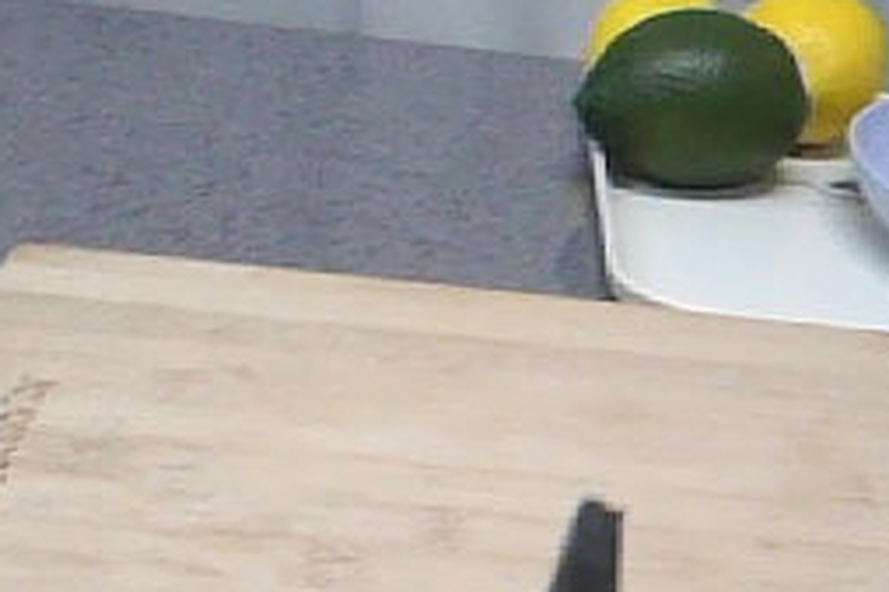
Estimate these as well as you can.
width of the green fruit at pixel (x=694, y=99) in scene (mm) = 86
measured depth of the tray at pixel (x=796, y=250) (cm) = 62
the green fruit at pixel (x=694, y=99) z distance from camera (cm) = 62
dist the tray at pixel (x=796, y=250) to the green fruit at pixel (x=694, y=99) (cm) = 7
